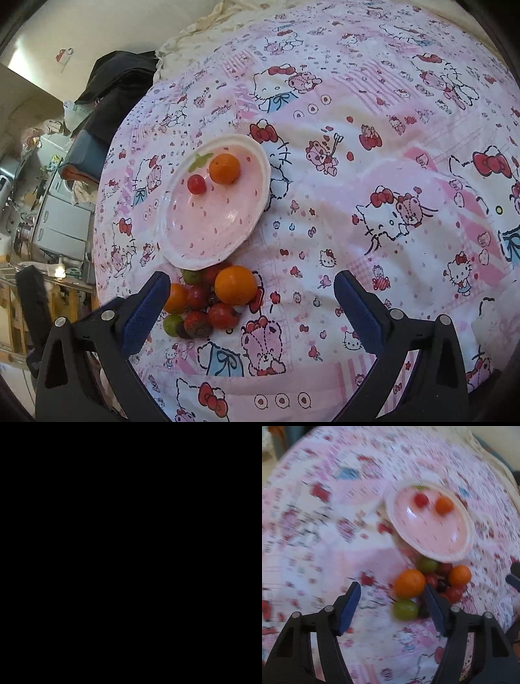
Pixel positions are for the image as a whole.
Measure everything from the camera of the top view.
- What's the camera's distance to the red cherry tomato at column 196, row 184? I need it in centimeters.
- 28.6 centimeters or so.
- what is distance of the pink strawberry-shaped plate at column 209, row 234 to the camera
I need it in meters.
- It's roughly 0.265 meters from the lens.
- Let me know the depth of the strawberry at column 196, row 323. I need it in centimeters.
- Its depth is about 19.0 centimeters.
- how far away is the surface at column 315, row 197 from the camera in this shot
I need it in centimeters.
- Roughly 18.6 centimeters from the viewpoint.
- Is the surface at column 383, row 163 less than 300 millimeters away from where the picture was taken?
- yes
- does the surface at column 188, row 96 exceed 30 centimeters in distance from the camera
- yes
